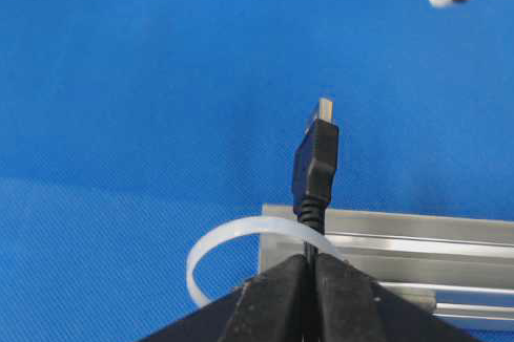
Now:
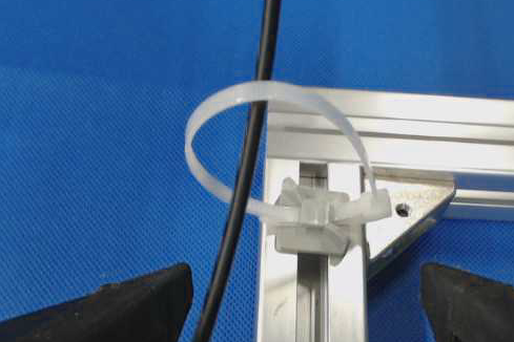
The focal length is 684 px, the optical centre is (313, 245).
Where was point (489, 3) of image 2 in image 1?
[468, 119]
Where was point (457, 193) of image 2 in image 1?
[438, 306]
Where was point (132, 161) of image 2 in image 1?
[132, 270]
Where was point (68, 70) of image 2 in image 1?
[74, 182]
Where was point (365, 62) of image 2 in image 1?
[352, 175]
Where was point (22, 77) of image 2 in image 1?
[31, 188]
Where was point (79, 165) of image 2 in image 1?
[81, 274]
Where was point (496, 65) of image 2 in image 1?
[475, 178]
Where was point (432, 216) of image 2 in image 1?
hidden
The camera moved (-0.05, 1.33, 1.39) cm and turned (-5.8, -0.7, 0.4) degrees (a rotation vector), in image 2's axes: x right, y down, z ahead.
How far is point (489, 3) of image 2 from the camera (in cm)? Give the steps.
Match in image 1: (468, 119)
Lens distortion: small
Without the rotation = (468, 119) rotated by (5.8, 0.7, -0.4) degrees = (480, 44)
Disparity in y = 44 - 3 = 41 px
Pixels from centre = 44 - 245 = -201 px
Depth = (focal length * move down - pixels from centre * move ahead) / disparity = (684 * 1.33 - (-201) * 1.39) / 41 = (909.72 - (-279.39)) / 41 = 1189.11 / 41 = 29.0 cm
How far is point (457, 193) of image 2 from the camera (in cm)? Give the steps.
Match in image 1: (438, 306)
Lens distortion: small
Without the rotation = (438, 306) rotated by (5.8, 0.7, -0.4) degrees = (446, 236)
Disparity in y = 236 - 193 = 43 px
Pixels from centre = 236 - 245 = -9 px
Depth = (focal length * move down - pixels from centre * move ahead) / disparity = (684 * 1.33 - (-9) * 1.39) / 43 = (909.72 - (-12.51)) / 43 = 922.23 / 43 = 21.4 cm
